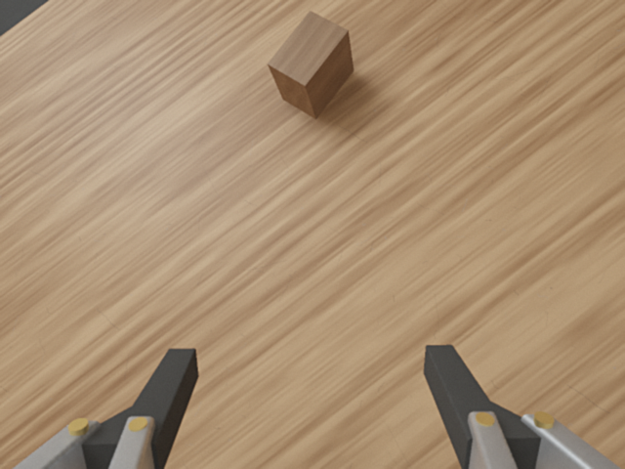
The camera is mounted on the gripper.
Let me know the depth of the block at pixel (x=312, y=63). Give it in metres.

0.227 m.

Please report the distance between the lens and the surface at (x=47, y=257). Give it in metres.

0.265 m.

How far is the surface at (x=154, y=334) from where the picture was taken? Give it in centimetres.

24.1 cm.

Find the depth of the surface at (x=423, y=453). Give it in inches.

8.0 in.

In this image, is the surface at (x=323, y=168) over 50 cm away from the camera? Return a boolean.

False

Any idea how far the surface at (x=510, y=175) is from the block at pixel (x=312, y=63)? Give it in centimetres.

11.7 cm.

